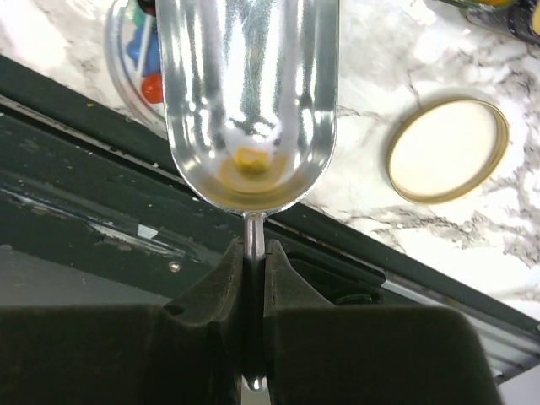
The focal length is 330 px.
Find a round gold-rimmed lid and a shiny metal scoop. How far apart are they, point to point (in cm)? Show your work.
Round gold-rimmed lid: at (477, 177), depth ≈ 26.1 cm
Shiny metal scoop: at (250, 65), depth ≈ 10.7 cm
Difference across the image ≈ 17.2 cm
Depth difference = 26.1 − 10.7 = 15.4 cm
Distance = √(difference across the image² + depth difference²) = √(17.2² + 15.4²) = 23.1 cm
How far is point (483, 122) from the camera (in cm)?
23.5
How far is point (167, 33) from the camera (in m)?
0.104
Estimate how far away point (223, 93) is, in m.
0.109
